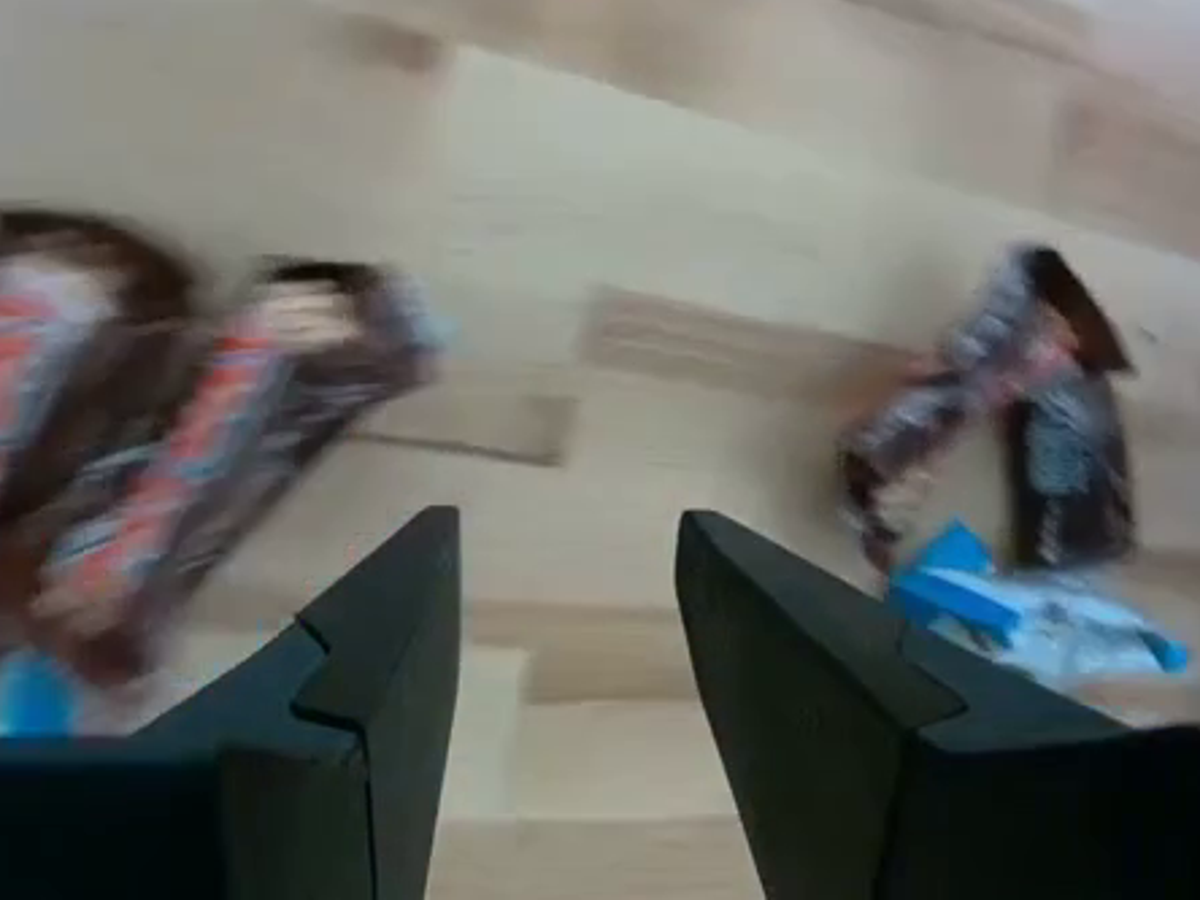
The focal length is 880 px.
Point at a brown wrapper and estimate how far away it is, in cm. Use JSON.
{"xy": [1036, 333], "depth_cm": 21.7}
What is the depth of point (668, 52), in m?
0.203
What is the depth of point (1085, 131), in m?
0.243
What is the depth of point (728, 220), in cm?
21.3
